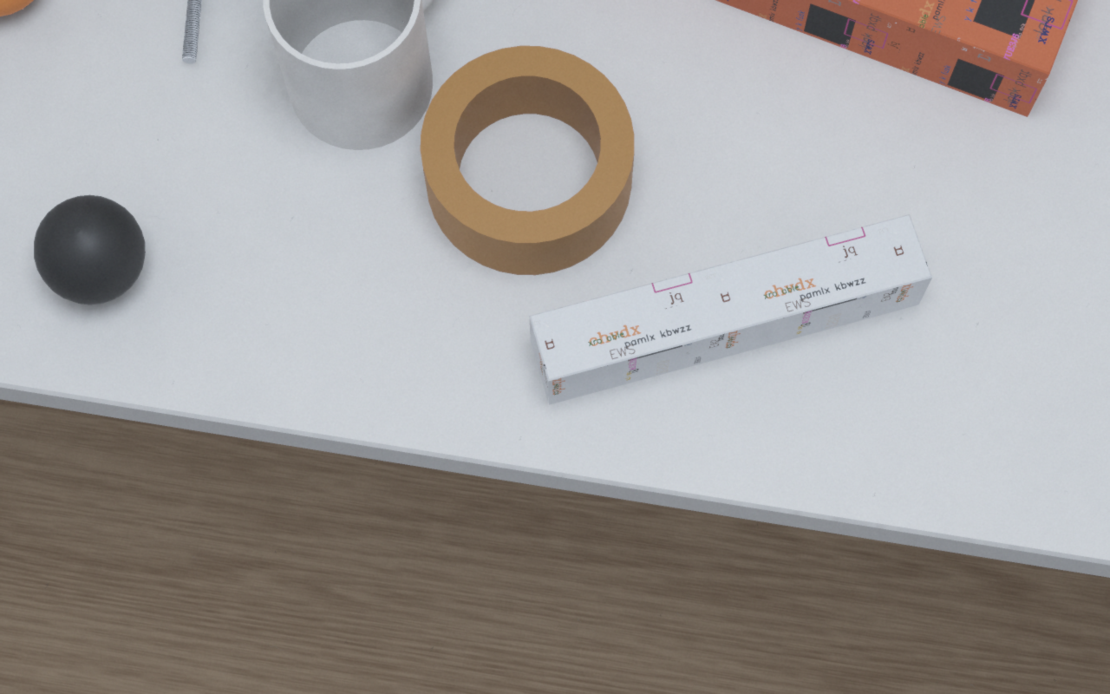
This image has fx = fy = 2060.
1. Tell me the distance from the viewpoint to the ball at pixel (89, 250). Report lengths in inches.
In camera coordinates, the ball at pixel (89, 250) has a depth of 40.9 inches.
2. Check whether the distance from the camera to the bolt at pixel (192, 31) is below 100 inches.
Yes.
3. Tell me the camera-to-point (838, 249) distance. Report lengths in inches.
Looking through the camera, point (838, 249) is about 41.3 inches away.
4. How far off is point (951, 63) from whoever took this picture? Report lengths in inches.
Measured from the camera, point (951, 63) is 43.2 inches away.
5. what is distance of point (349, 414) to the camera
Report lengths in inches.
Seen from the camera, point (349, 414) lies at a depth of 42.1 inches.
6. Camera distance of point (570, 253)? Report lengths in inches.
Measured from the camera, point (570, 253) is 42.3 inches away.
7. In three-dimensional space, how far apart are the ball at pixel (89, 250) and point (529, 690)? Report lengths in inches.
Point (529, 690) lies at a distance from the ball at pixel (89, 250) of about 31.6 inches.
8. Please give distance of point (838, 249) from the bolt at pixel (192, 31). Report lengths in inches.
Between point (838, 249) and the bolt at pixel (192, 31), the distance is 14.7 inches.
